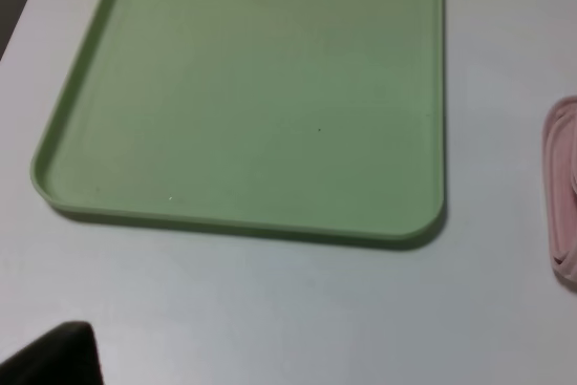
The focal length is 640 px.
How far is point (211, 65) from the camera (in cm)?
46.0
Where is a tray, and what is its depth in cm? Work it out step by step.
Pixel: (253, 89)
Endpoints: (61, 94), (443, 94)
Size in pixels = 443 - 61 = 382 px
True size: about 26.1 cm
Distance = focal length * true size / size in pixels = 640 * 26.1 / 382 = 43.7 cm
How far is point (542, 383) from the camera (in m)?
0.345
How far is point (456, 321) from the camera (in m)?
0.362
